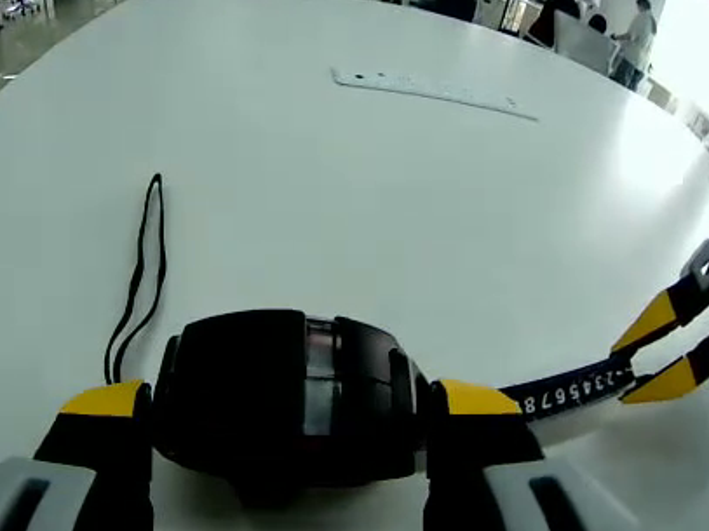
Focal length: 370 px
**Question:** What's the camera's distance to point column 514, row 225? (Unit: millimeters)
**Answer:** ~279 millimeters.

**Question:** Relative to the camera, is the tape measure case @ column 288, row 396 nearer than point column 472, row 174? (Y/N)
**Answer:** Y.

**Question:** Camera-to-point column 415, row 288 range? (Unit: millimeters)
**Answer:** ~218 millimeters.

